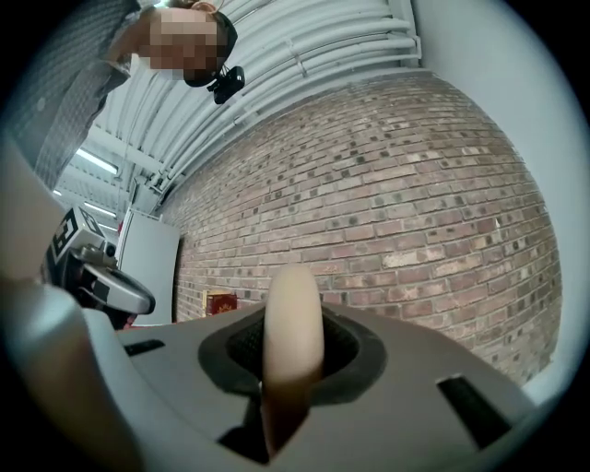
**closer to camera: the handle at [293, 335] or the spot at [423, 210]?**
The handle at [293, 335].

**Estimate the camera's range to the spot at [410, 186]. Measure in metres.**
0.442 m.

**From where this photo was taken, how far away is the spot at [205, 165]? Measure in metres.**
1.520 m.

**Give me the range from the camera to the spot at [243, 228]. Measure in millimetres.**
801 mm.

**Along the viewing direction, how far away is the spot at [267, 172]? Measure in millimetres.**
840 mm.

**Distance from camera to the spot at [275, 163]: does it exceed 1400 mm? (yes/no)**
No.

